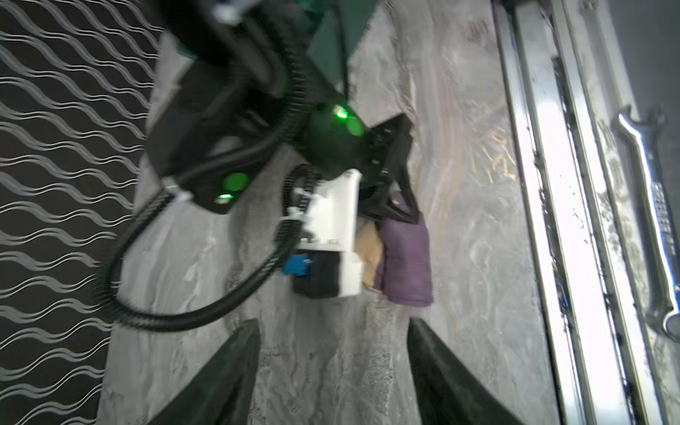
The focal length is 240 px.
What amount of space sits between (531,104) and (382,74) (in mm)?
176

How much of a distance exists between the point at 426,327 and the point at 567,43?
323mm

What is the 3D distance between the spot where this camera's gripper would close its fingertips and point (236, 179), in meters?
0.124

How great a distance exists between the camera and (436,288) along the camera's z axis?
0.832ft

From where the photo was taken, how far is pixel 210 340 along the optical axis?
1.227 feet

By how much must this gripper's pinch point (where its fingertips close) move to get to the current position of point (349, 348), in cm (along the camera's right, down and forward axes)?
(1.8, 11.1, 18.7)

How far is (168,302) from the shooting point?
1.420 feet

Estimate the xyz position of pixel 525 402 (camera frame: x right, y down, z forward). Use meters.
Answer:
(0.167, 0.165, 0.209)

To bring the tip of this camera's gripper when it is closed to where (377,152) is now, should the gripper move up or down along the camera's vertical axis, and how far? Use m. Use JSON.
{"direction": "up", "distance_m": 0.087}

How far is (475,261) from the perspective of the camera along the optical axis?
24.3 centimetres

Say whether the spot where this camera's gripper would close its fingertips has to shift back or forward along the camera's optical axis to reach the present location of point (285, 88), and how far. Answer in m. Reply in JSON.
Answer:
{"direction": "forward", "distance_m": 0.055}

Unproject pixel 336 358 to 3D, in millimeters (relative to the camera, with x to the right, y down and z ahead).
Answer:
(1, 176, 285)

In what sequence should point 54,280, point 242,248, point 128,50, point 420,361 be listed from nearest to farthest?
1. point 420,361
2. point 242,248
3. point 54,280
4. point 128,50

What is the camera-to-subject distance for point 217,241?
40.8 cm

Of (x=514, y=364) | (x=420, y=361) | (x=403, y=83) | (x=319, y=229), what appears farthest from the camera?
(x=403, y=83)

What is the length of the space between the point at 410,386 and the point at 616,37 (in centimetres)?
37.8

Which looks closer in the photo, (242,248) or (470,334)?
(470,334)

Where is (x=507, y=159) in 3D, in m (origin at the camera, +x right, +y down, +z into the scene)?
(0.179, -0.040, 0.248)

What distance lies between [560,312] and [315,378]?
0.860 ft

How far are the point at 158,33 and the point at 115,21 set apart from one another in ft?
0.299

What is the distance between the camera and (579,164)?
0.221 m

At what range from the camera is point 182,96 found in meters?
0.161

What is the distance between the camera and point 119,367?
0.458 metres

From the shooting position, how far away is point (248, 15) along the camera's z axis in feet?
0.384

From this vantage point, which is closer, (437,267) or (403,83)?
(437,267)

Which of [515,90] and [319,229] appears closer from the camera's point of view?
[319,229]

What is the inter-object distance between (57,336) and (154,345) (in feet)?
0.660
